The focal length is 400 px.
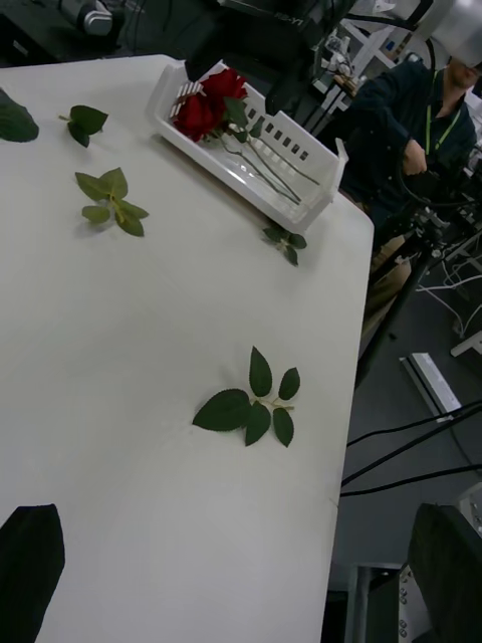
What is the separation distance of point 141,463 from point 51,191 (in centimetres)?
36.4

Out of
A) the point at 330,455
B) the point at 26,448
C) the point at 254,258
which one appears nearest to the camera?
the point at 26,448

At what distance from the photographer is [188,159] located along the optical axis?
0.75 meters

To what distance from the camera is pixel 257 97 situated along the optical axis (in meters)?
0.86

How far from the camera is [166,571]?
31.7 centimetres

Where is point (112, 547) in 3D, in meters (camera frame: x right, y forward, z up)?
(-0.099, 0.307, -0.178)

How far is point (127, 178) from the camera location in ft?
2.00

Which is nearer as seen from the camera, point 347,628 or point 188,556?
point 188,556

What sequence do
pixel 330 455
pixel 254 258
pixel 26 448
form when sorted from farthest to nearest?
pixel 254 258, pixel 330 455, pixel 26 448

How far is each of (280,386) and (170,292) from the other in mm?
183

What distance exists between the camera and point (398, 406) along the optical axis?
200.9 cm

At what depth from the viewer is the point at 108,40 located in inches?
92.75

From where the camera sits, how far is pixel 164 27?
362.6 cm

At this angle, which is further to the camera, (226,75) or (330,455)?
(226,75)

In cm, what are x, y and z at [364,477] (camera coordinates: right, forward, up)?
(51.1, 159.9, -63.8)

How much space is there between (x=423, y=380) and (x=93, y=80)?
2101 millimetres

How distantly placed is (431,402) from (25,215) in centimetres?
219.4

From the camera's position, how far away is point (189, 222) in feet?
2.05

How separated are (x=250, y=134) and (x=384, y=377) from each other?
162.4 cm

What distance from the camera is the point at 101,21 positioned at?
2.22m

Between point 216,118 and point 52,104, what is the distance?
0.30 metres

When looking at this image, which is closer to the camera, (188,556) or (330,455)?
(188,556)

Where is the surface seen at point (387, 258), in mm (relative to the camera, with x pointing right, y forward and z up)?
(511, 1353, 217)
